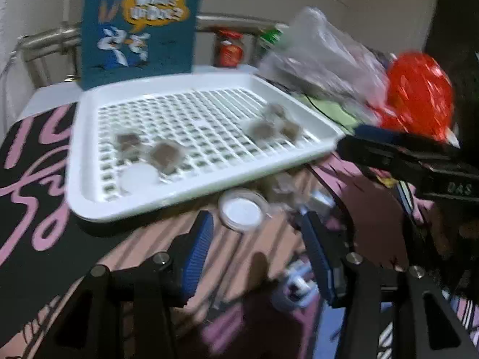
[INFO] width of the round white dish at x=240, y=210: 4.1 centimeters
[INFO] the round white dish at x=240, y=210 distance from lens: 18.1 centimeters
